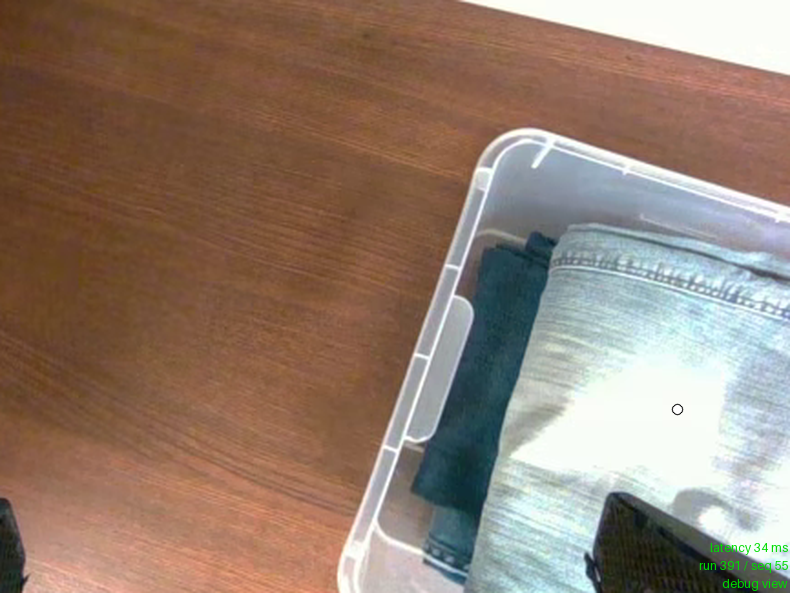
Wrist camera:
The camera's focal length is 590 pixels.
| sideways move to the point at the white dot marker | right: 203 mm |
